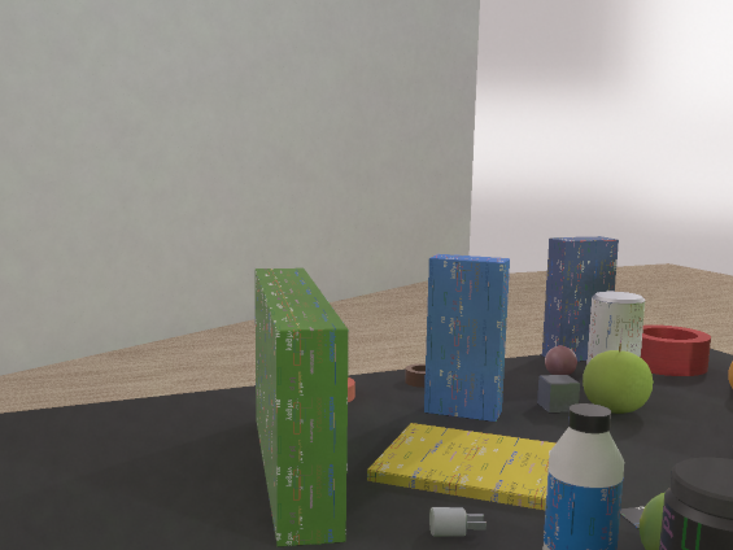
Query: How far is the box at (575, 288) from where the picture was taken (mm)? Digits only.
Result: 1187
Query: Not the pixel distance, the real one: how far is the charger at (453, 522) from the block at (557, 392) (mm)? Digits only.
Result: 358
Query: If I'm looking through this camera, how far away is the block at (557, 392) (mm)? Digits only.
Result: 970
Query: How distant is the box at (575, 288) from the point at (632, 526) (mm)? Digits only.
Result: 541
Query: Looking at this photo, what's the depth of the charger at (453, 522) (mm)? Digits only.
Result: 653
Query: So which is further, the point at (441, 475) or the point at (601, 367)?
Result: point at (601, 367)
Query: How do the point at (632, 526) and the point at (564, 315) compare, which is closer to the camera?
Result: point at (632, 526)
